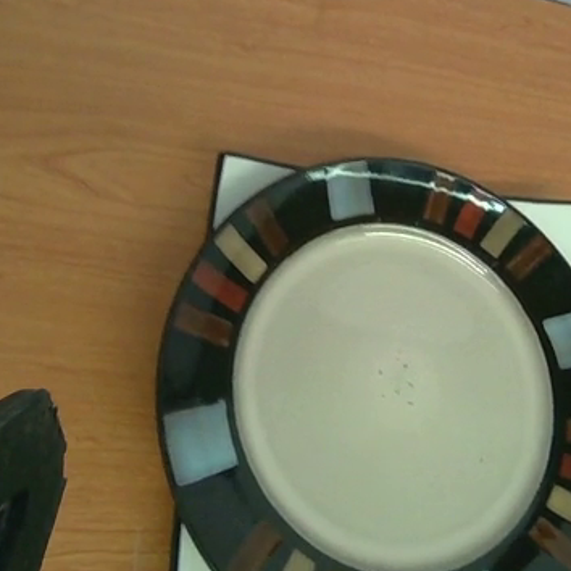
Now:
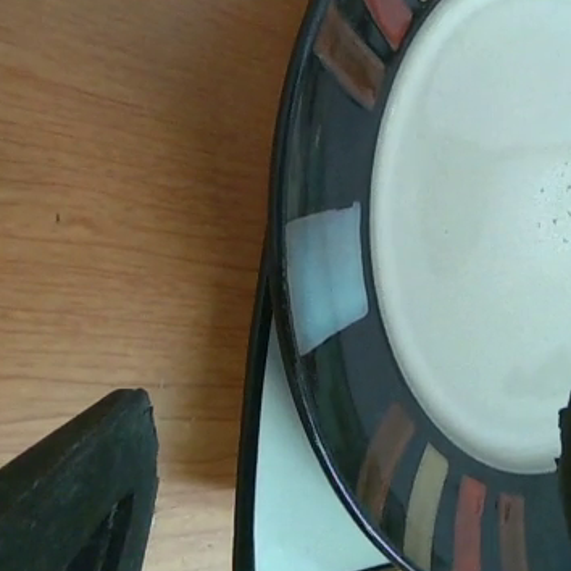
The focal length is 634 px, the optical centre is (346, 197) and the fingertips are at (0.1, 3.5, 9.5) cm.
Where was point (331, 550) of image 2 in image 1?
out of view
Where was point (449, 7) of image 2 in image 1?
[278, 280]
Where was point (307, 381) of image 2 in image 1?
[185, 503]
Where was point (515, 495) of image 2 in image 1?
out of view
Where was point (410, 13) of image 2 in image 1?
[246, 291]
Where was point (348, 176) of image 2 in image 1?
[213, 386]
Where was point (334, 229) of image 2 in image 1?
[205, 417]
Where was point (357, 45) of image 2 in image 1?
[209, 318]
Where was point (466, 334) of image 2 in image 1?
[330, 477]
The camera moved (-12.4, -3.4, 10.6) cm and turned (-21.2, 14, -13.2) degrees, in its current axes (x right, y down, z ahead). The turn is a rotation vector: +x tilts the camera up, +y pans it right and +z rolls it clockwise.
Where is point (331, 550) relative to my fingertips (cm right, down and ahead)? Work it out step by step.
In image 1: out of view, so can't triangulate
Estimated depth ≈ 14.9 cm
Right of the camera = (x - centre x) × depth / focal length = (331 - 346) × 14.9 / 634 = -0.4 cm
Down from the camera = (y - centre y) × depth / focal length = (550 - 197) × 14.9 / 634 = 8.3 cm
From the fingertips = (right, down, depth) - fingertips = (-0.4, 8.3, 14.9) - (0.1, 3.5, 9.5) = (-0.5, 4.8, 5.4) cm
Would the fingertips close on that exact spot? no
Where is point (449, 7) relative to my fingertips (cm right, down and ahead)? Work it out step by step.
In image 1: (278, 280)
Lens distortion: small
Corrected for the turn = (278, 280) rotated by (21.2, -14, 13.2) degrees = (119, 2)
Disparity in x = 119 - 449 = -330 px
Pixels from centre = 119 - 346 = -227 px
Depth = (focal length × move right - pixels from centre × move ahead) / disparity = (634 × (-12.4) - (-227) × 10.6) / (-330) = (-7861.6 - (-2406.2)) / (-330) = -5455.4 / (-330) = 16.5 cm
Right of the camera = (x - centre x) × depth / focal length = (449 - 346) × 16.5 / 634 = 2.7 cm
Down from the camera = (y - centre y) × depth / focal length = (7 - 197) × 16.5 / 634 = -4.9 cm
From the fingertips = (right, down, depth) - fingertips = (2.7, -4.9, 16.5) - (0.1, 3.5, 9.5) = (2.6, -8.4, 7.0) cm
Would the fingertips close on that exact spot? no
